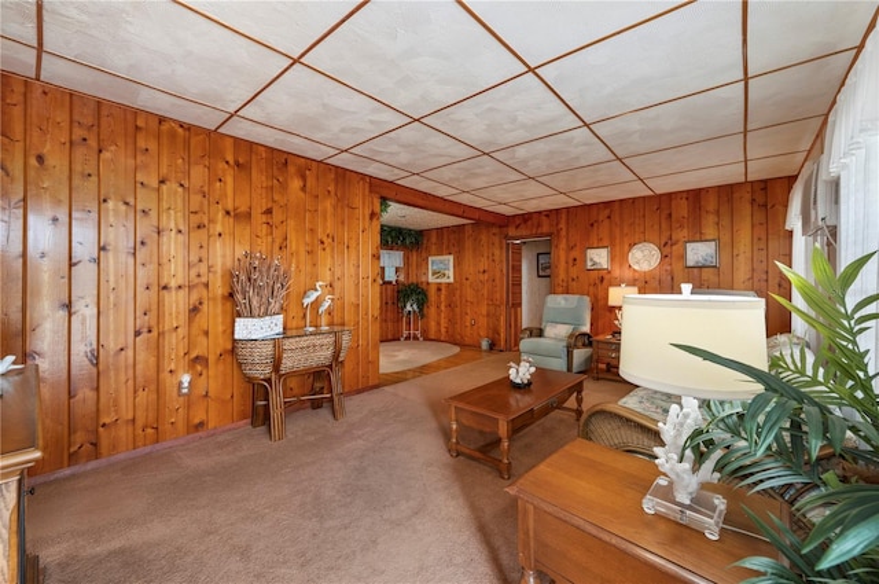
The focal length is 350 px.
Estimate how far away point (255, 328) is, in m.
2.742
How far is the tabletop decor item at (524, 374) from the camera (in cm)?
273.3
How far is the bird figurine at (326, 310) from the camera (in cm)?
336.5
